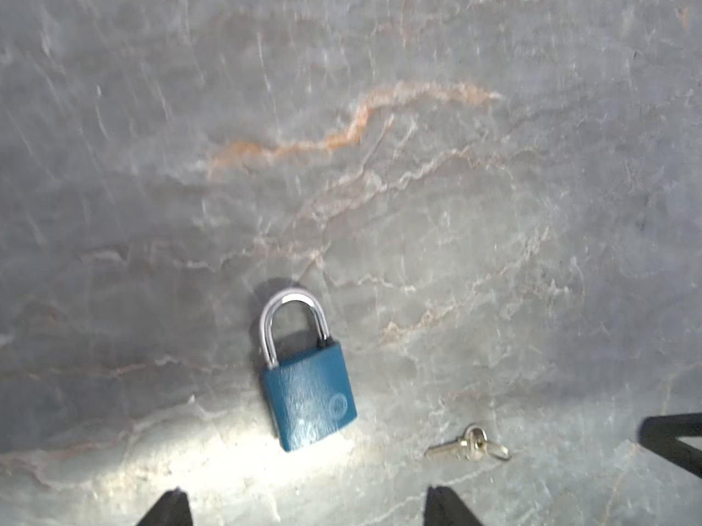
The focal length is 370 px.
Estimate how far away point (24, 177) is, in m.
0.130
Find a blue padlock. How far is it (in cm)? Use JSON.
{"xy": [306, 401], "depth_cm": 15.8}
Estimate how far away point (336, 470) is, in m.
0.181
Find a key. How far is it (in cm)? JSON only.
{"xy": [466, 445], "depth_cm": 21.3}
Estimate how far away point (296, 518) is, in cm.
17.4
